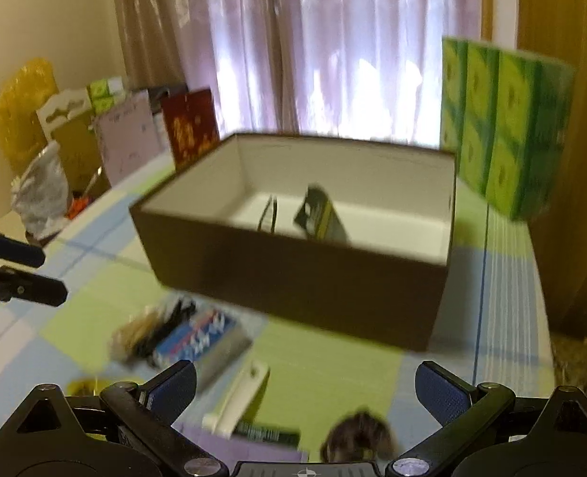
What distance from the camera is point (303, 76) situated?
4.827 feet

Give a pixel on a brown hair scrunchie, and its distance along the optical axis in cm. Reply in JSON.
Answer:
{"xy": [357, 432], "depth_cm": 23.0}

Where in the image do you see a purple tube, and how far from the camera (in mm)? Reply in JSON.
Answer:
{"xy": [240, 445], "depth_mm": 232}

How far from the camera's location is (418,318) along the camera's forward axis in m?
0.292

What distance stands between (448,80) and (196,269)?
53.5 cm

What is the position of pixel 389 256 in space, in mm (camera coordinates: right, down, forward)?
(74, 13, 267)

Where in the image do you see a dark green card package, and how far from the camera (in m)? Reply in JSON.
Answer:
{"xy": [318, 216], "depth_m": 0.392}

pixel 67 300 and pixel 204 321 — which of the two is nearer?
pixel 204 321

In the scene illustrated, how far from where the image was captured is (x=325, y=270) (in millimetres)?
302

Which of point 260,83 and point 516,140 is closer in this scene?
point 516,140

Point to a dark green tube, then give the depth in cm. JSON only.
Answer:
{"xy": [267, 432], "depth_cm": 26.0}

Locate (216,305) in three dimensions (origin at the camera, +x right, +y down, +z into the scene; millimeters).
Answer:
(-90, 77, 403)

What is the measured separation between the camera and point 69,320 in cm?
40.0

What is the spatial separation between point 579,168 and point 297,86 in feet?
4.010

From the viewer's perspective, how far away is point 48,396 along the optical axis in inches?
2.66

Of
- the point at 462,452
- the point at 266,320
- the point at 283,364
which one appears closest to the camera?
the point at 462,452

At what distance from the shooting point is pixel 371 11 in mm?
1224

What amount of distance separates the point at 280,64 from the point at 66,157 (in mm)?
988

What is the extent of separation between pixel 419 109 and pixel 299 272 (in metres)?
1.324

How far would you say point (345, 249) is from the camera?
0.918 feet

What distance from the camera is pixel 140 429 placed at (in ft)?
0.209

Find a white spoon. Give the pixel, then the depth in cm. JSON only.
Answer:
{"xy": [240, 392], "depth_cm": 29.2}
